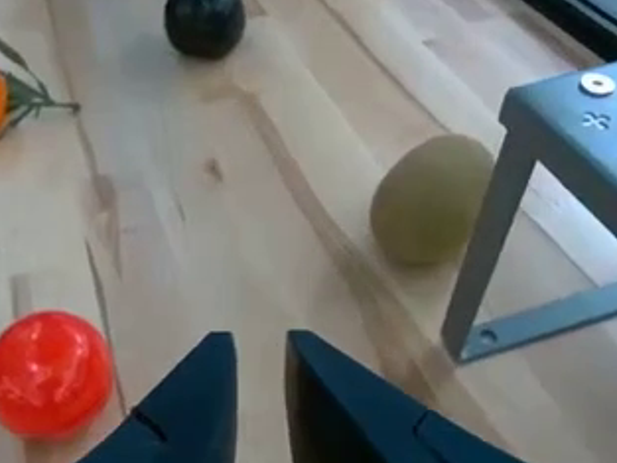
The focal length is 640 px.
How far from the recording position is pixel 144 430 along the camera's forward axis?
0.07 m

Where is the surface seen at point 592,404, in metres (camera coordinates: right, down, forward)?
(0.116, 0.072, 0.285)

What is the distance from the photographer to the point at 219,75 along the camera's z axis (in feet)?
1.49

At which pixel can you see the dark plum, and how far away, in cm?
[205, 14], 44.2 cm

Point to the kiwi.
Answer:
[432,198]

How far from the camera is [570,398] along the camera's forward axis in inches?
11.29

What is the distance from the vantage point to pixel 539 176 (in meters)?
0.38

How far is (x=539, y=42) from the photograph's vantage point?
0.48 m

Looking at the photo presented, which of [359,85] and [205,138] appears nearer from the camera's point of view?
[205,138]

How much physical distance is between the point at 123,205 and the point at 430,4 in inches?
11.80

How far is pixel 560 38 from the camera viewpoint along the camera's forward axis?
19.14 inches

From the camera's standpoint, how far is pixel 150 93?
439mm

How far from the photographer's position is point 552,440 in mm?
273

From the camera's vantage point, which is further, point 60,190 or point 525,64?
point 525,64

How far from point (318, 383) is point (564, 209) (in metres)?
0.31

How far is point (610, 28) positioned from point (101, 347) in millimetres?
394

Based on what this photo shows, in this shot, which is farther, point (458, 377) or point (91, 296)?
point (91, 296)

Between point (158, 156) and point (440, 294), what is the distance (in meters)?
0.19

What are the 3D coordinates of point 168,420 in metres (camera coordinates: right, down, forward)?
(-0.016, 0.021, 0.071)
